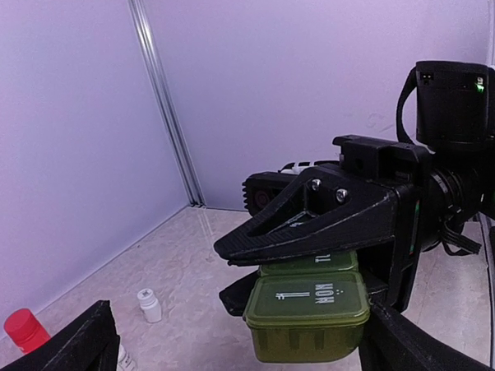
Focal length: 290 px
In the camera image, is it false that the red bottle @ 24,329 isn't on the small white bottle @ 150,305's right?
no

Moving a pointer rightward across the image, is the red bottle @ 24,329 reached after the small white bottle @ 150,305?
no

